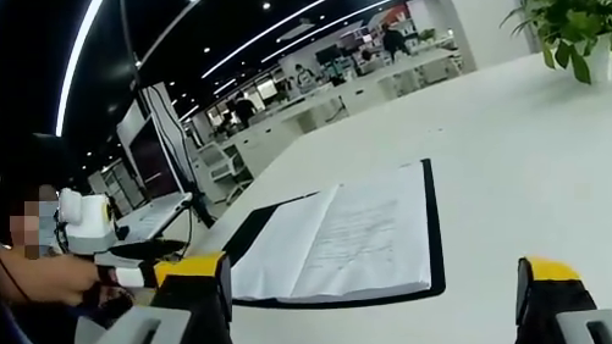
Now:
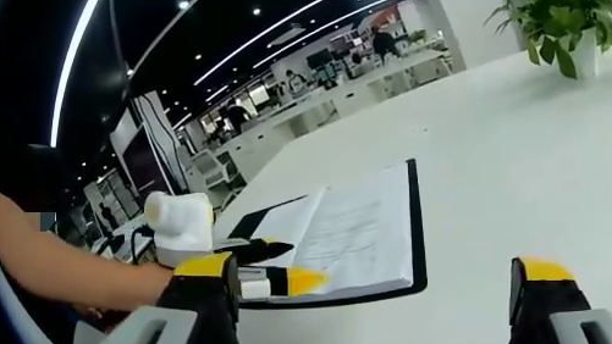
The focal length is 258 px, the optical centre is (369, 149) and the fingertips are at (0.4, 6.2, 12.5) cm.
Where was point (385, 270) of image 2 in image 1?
[404, 272]
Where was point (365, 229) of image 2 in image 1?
[382, 229]
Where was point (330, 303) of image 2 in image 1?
[345, 304]
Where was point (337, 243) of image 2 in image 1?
[353, 243]
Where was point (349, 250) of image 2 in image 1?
[365, 251]
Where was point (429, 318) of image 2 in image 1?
[447, 322]
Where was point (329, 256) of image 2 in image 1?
[344, 256]
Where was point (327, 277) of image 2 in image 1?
[343, 278]
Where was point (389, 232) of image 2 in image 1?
[406, 233]
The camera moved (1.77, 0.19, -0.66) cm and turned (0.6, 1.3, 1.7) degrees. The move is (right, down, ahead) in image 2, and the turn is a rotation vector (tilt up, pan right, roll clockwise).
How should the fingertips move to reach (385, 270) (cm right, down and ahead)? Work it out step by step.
Same point in image 1: (404, 272)
Lens distortion: too large to triangulate
Estimated depth ≈ 26.9 cm
Right of the camera ≈ 1.9 cm
Down from the camera ≈ 13.8 cm
Offset = (right, down, depth) - fingertips = (1.9, 13.8, 26.9) - (0.4, 6.2, 12.5) = (1.5, 7.6, 14.4) cm
Would closing now pinch that exact spot? no
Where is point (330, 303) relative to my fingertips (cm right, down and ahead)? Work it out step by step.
Same point in image 1: (345, 304)
Lens distortion: too large to triangulate
Estimated depth ≈ 27.1 cm
Right of the camera ≈ -4.8 cm
Down from the camera ≈ 18.7 cm
Offset = (right, down, depth) - fingertips = (-4.8, 18.7, 27.1) - (0.4, 6.2, 12.5) = (-5.2, 12.5, 14.6) cm
Would closing now pinch that exact spot? no
